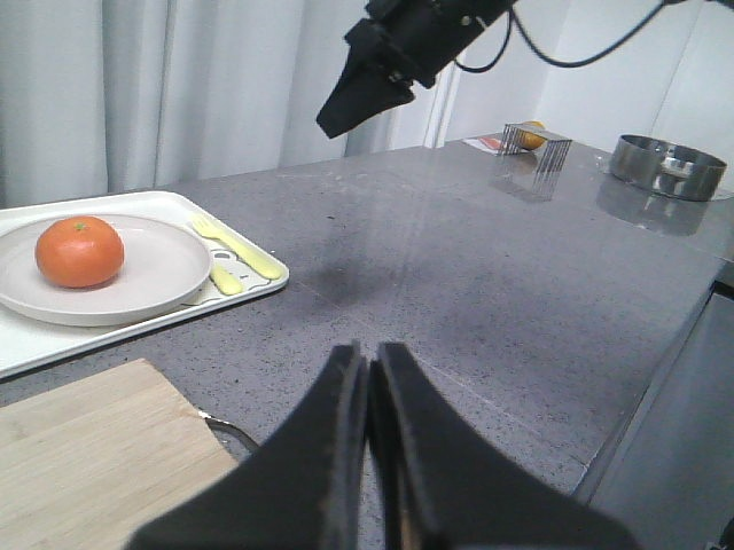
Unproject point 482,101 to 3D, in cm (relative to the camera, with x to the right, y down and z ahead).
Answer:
(28.0, -36.4, 138.4)

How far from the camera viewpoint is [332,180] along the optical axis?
949 millimetres

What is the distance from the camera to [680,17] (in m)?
1.389

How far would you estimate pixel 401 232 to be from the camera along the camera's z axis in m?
0.803

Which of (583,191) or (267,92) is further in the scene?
(583,191)

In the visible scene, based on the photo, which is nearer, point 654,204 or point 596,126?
point 654,204

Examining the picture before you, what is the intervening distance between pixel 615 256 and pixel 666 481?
1.749ft

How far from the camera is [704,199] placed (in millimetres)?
1281

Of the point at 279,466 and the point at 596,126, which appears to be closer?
the point at 279,466

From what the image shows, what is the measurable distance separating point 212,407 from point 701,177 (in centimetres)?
121.7

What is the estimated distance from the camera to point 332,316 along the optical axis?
0.570m

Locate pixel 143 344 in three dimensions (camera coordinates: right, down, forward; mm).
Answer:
(-190, 80, 479)

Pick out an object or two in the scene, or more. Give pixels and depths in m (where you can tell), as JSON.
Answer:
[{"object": "off-white plate", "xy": [173, 276], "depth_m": 0.577}, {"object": "orange", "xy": [79, 251], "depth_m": 0.494}, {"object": "rack", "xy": [538, 148]}, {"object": "metal bowl", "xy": [668, 166], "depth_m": 1.258}, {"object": "white tray", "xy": [139, 327], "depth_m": 0.475}]

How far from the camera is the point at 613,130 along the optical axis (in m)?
1.540

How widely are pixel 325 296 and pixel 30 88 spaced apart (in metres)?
0.403

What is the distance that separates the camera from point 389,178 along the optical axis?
1020 mm

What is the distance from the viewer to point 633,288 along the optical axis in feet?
2.531

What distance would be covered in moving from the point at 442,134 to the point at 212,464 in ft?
3.403
